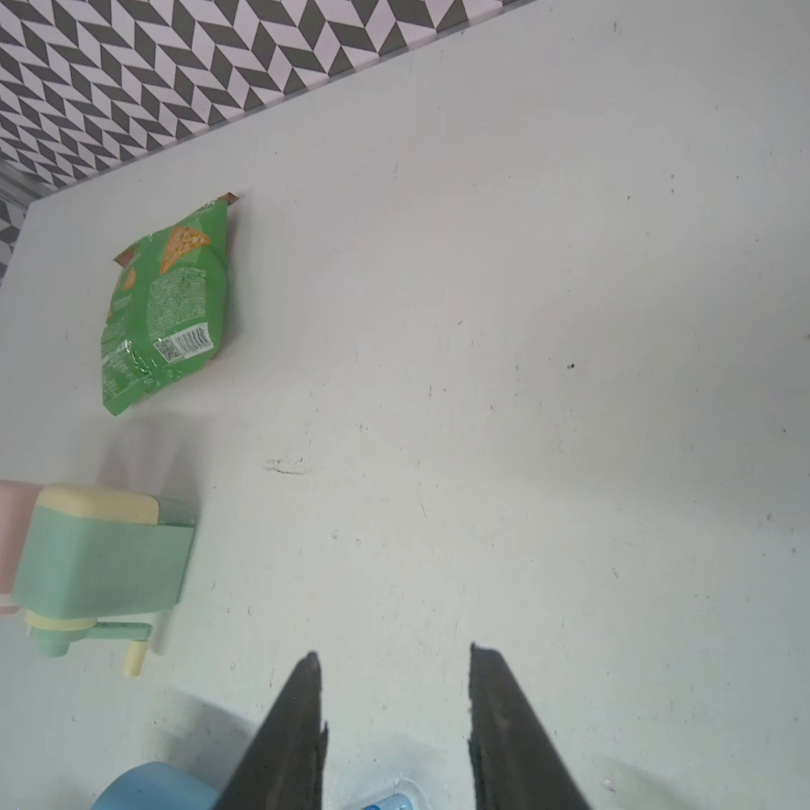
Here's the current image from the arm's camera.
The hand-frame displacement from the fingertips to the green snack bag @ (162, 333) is 14.2 centimeters to the left, 2.3 centimeters down and 25.4 centimeters forward.
